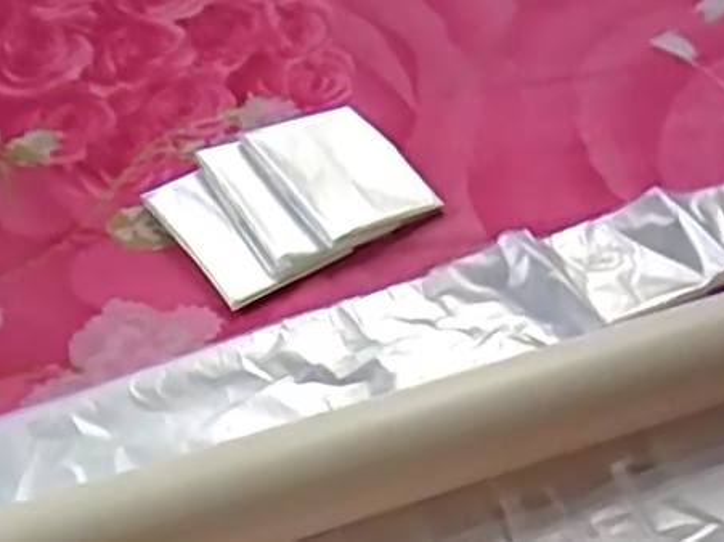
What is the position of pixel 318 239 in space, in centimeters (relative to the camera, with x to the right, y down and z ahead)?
(-1.9, -1.4, 43.7)

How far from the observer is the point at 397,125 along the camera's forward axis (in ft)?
1.632

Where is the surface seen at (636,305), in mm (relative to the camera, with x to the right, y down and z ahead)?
(117, 15, 421)

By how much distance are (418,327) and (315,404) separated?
2.21 inches

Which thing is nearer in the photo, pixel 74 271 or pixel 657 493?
pixel 657 493

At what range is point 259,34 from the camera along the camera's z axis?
54.7cm

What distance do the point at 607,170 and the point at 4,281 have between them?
28.4 centimetres

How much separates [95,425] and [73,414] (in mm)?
12

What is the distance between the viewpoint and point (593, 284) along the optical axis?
1.388ft

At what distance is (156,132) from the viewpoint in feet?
1.622

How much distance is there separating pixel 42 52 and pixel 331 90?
0.161m

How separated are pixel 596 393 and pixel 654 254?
85mm

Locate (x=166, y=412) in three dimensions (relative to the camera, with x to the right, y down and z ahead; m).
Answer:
(-0.076, 0.055, 0.382)

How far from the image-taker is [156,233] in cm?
44.7

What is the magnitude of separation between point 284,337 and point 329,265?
49 mm

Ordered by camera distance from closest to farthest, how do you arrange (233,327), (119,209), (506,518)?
(506,518) < (233,327) < (119,209)

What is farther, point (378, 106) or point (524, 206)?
point (378, 106)

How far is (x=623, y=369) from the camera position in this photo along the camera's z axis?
376 mm

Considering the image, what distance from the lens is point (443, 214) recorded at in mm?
458

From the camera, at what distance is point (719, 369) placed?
37.6cm

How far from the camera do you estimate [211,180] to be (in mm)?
460

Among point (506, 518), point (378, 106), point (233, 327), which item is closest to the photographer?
point (506, 518)
